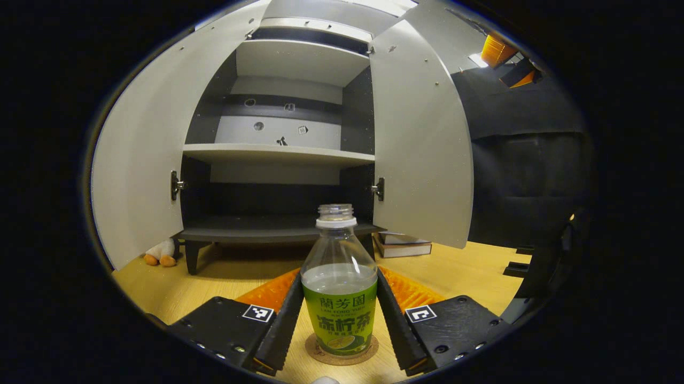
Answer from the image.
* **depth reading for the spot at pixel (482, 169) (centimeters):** 87.2
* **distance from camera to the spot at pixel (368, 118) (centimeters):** 47.0
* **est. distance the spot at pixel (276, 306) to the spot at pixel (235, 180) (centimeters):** 55.8
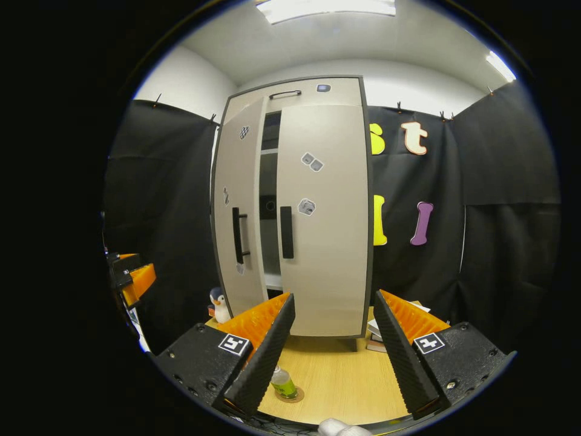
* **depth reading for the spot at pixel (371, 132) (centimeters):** 92.5
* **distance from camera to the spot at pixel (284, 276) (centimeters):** 48.5
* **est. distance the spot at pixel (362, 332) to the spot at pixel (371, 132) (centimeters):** 116.5
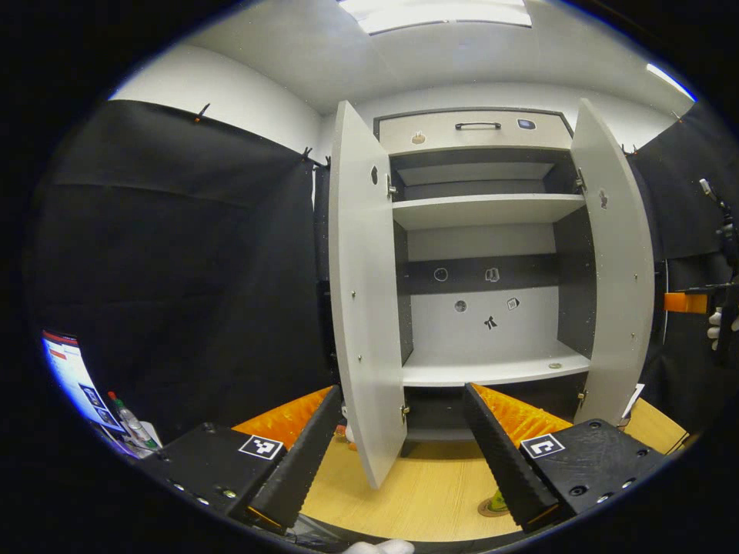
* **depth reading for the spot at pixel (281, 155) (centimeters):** 100.4
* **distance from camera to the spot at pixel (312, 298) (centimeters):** 117.7
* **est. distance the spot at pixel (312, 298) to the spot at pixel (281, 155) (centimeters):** 80.1
